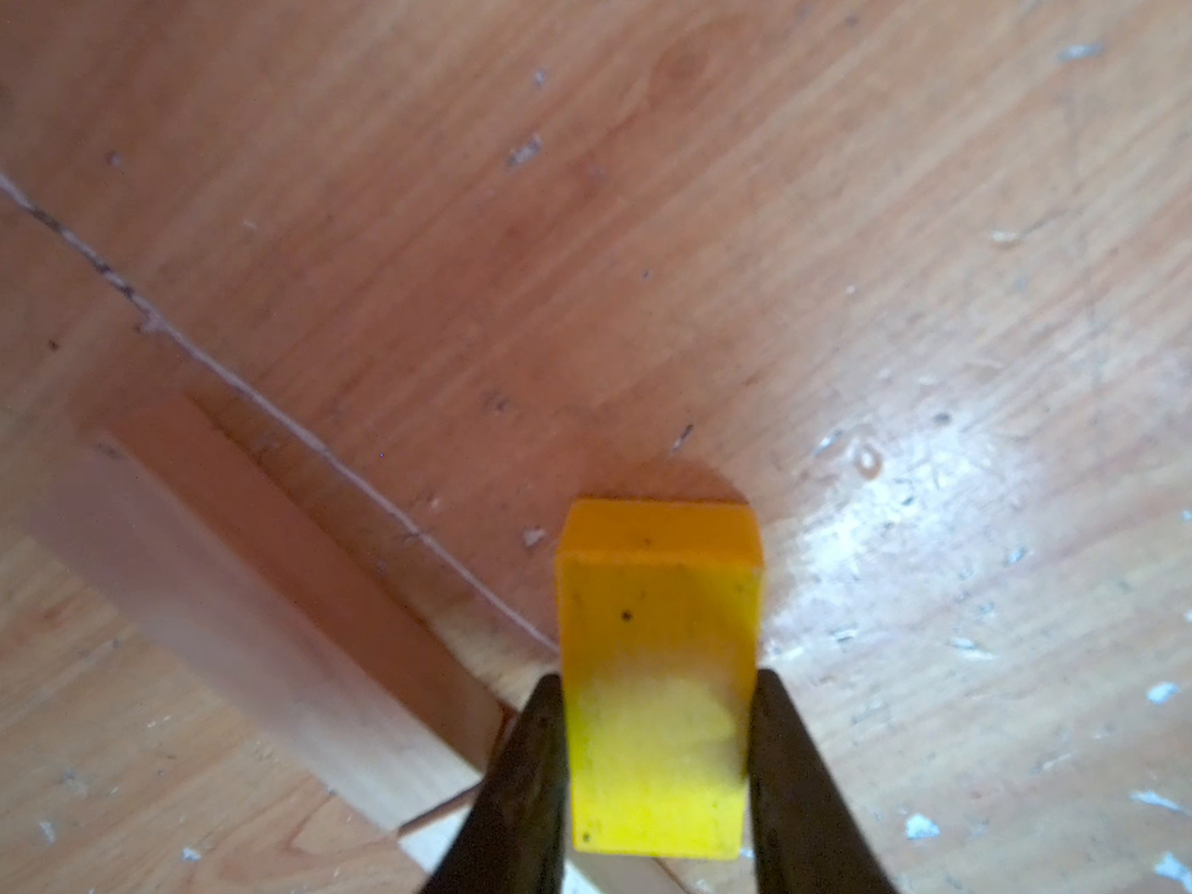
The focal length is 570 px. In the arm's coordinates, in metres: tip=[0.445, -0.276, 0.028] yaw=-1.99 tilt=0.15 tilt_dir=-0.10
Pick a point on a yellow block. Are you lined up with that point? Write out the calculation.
Yellow block: pixel (660, 617)
Where the gripper would land: (661, 700)
Offset right in the image ~ 0.000 m
Offset up in the image ~ 0.023 m
Image right, in the arm's axes = (cos(yaw), sin(yaw)) = (cos(-1.99), sin(-1.99)) = (-0.407, -0.913)
Image up, in the arm's axes = (-sin(yaw), cos(yaw)) = (0.913, -0.407)
Move = offset right * image right + offset up * image up = 0.000 * (-0.407, -0.913) + 0.023 * (0.913, -0.407) = (0.021, -0.009) m
Goal = tip + move = (0.445, -0.276) + (0.021, -0.009) = (0.466, -0.285) m
Length of the move = sqrt(0.021**2 + (-0.009)**2) = 0.023 m
Lined up (within 0.02 m)? 0.023 >= 0.02, so no
